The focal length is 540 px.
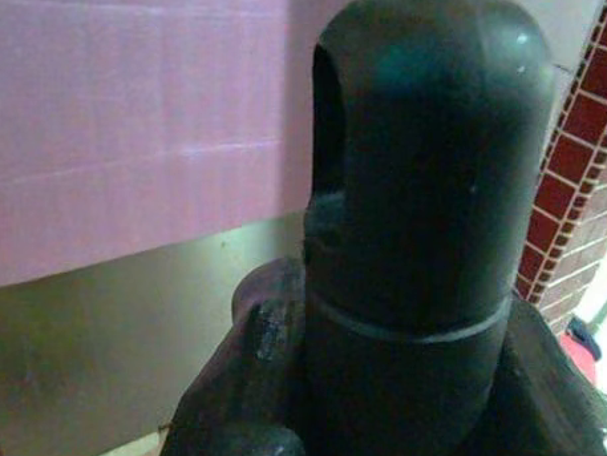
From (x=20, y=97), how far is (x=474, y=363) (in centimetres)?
58.1

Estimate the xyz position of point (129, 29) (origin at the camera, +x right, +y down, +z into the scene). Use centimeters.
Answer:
(-17.8, -20.2, 57.0)

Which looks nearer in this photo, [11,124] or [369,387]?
[369,387]

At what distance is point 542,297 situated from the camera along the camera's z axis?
2.299 ft

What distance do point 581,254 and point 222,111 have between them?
50.5 centimetres

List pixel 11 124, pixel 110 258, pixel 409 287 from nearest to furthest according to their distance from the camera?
pixel 409 287 < pixel 11 124 < pixel 110 258

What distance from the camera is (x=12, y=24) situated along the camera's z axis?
510 millimetres

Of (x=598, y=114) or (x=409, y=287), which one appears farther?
(x=598, y=114)

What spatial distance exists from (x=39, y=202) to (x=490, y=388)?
62.0 centimetres

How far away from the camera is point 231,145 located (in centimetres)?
71.1

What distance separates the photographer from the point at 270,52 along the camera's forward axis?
677 mm

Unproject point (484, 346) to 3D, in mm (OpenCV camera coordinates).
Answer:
(20, 13, 60)

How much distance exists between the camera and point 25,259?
24.65 inches

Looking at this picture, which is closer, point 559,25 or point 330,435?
point 330,435

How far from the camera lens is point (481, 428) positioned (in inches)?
2.64

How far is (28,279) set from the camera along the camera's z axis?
639mm

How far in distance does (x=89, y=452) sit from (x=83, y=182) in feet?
1.575

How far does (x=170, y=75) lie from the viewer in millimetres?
618

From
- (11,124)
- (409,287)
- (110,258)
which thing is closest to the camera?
(409,287)

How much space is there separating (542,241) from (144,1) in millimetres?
538

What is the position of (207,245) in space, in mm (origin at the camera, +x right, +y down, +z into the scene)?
(-135, 25, 775)

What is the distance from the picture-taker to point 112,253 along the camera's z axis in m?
0.686
